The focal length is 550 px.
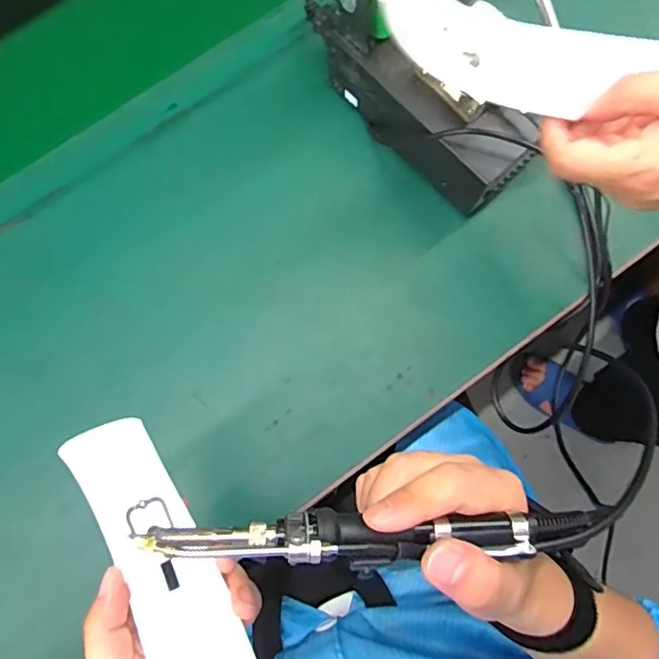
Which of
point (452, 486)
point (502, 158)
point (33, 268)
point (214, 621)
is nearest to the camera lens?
point (452, 486)

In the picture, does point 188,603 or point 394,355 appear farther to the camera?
point 394,355

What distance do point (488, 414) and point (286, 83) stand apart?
926 millimetres

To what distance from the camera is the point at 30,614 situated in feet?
1.452

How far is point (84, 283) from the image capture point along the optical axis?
0.470m

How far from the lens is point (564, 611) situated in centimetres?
31.8

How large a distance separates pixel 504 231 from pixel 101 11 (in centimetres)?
43.7

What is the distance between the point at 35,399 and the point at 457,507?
36.5 cm

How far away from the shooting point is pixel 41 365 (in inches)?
18.08

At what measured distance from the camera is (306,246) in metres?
0.481

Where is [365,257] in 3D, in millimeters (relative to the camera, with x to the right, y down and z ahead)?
(31, -63, 475)

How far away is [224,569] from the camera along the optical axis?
0.319 metres

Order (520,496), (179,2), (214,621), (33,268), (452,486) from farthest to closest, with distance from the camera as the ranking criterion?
(179,2), (33,268), (214,621), (520,496), (452,486)

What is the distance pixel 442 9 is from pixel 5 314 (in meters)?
0.408

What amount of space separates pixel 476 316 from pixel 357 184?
0.155m

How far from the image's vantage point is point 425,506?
0.244m

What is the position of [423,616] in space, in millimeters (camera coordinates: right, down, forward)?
(81, 246, 468)

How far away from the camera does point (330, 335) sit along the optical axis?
46.9 cm

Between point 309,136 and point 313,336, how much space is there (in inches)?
7.15

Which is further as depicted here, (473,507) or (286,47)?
(286,47)

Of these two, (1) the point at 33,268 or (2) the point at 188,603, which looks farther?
(1) the point at 33,268

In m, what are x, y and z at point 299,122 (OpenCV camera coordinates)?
(-0.027, -0.187, 0.492)

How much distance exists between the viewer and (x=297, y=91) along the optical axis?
496 millimetres
